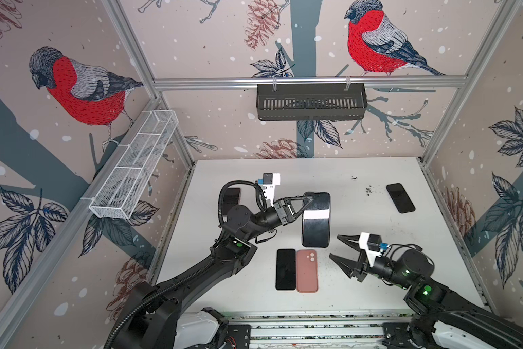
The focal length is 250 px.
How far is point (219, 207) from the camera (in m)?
0.568
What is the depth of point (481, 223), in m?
0.895
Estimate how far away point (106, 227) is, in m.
0.748
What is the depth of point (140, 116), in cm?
89.8
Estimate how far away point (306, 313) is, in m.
0.809
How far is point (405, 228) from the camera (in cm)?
100.6
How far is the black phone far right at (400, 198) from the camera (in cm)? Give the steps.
Physical size ≈ 15.1 cm
Edges: (392, 183), (408, 212)
Size in the image = √((408 − 392)² + (212 − 183)²) = 33 px
Distance from the camera = focal length × physical size ÷ size in the image = 250 × 15.1 ÷ 33 = 114.4 cm
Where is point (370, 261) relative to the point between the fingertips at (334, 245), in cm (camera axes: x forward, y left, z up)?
-7.2, -7.6, -2.1
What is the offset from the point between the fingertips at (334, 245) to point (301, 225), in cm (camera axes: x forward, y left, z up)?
-1.8, 9.1, 5.7
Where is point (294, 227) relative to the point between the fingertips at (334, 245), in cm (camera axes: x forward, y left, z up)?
-2.0, 10.9, 5.3
